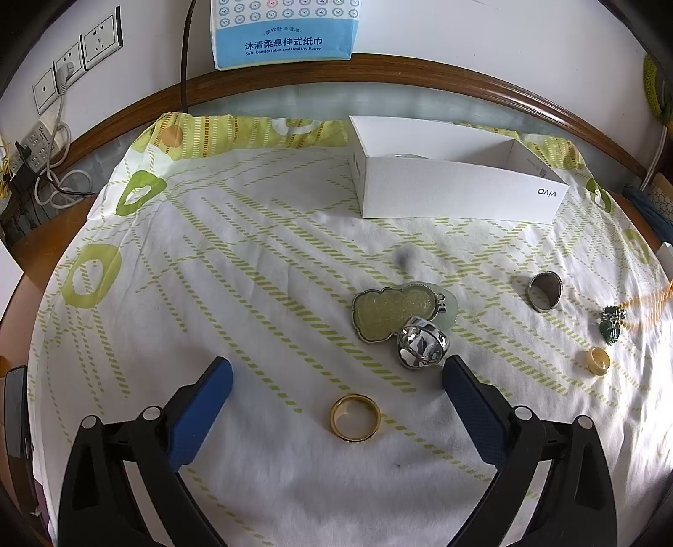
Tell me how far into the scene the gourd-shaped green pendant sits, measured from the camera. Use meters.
0.129 m or so.
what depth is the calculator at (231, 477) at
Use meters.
I can't see the calculator here.
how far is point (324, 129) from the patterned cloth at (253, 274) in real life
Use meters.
0.223 m or so.
